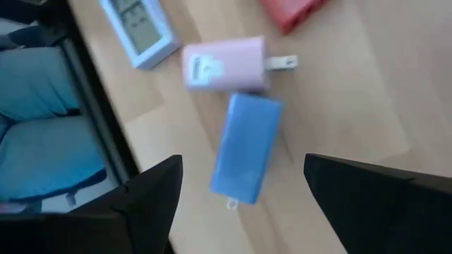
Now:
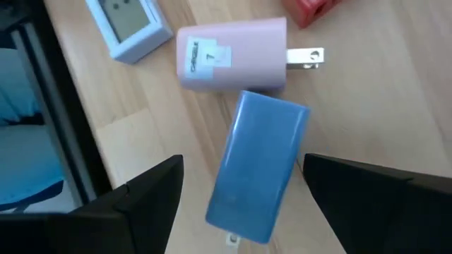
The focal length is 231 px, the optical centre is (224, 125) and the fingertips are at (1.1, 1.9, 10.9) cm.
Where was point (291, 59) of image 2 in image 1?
[272, 65]
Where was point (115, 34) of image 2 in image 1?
[135, 48]
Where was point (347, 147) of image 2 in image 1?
[324, 133]
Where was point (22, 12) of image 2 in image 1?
[61, 30]
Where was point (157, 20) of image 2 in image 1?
[167, 36]
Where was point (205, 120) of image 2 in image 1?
[209, 114]
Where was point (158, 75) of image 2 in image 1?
[170, 77]
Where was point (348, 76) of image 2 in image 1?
[323, 73]
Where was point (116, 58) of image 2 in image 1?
[136, 68]
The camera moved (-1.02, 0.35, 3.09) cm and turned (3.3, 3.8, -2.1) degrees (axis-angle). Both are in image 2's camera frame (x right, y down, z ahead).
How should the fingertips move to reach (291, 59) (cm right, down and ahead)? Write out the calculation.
Same point in image 1: (272, 65)
Lens distortion: small
Corrected for the turn = (272, 65) rotated by (-3.3, -3.8, 2.1) degrees = (258, 81)
Parallax in x = 258 - 291 = -33 px
Pixels from centre = 258 - 224 = 34 px
Depth = (focal length * move right - pixels from centre * move ahead) / parallax = (231 * (-1.02) - 34 * 3.09) / (-33) = (-235.62 - 105.06) / (-33) = -340.68 / (-33) = 10.3 cm
Right of the camera = (x - centre x) * depth / focal length = (291 - 224) * 10.3 / 231 = 3.0 cm
Down from the camera = (y - centre y) * depth / focal length = (59 - 125) * 10.3 / 231 = -2.9 cm
Offset = (right, down, depth) - fingertips = (3.0, -2.9, 10.3) - (1.1, 1.9, 10.9) = (1.9, -4.8, -0.6) cm
Between the fingers? no
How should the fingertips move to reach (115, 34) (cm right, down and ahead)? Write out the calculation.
Same point in image 1: (135, 48)
Lens distortion: small
Corrected for the turn = (135, 48) rotated by (-3.3, -3.8, 2.1) degrees = (121, 57)
Parallax in y = 57 - 34 = 23 px
Pixels from centre = 57 - 125 = -68 px
Depth = (focal length * move down - pixels from centre * move ahead) / parallax = (231 * 0.35 - (-68) * 3.09) / 23 = (80.85 - (-210.12)) / 23 = 290.97 / 23 = 12.7 cm
Right of the camera = (x - centre x) * depth / focal length = (115 - 224) * 12.7 / 231 = -6.0 cm
Down from the camera = (y - centre y) * depth / focal length = (34 - 125) * 12.7 / 231 = -5.0 cm
Offset = (right, down, depth) - fingertips = (-6.0, -5.0, 12.7) - (1.1, 1.9, 10.9) = (-7.1, -6.9, 1.8) cm
Between the fingers? no
